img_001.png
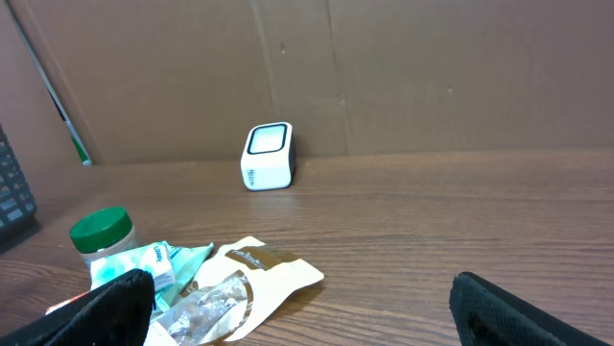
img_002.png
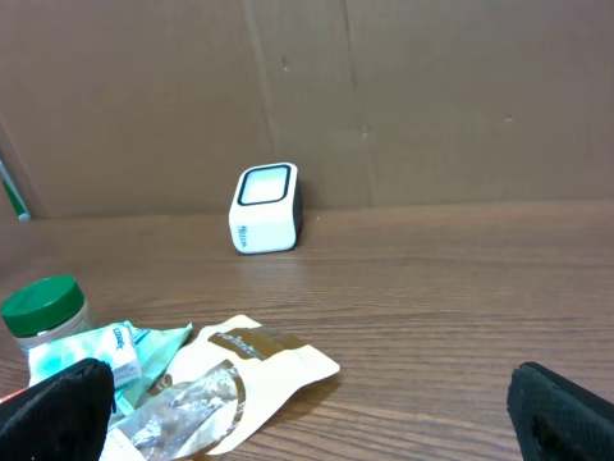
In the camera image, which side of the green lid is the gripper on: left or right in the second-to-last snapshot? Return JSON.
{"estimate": "right"}
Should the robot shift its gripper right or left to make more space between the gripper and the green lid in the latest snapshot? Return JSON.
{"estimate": "right"}
